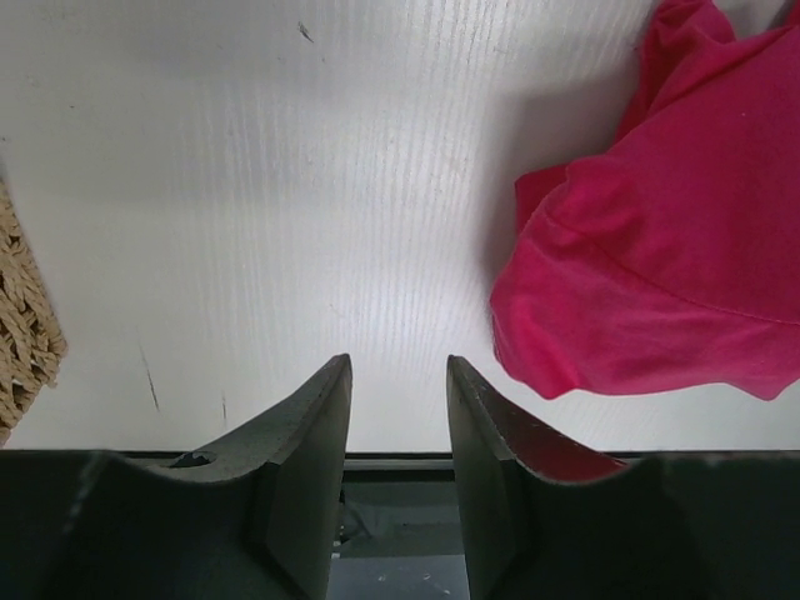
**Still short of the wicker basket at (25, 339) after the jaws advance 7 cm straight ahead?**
No

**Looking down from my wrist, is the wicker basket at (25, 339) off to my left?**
Yes

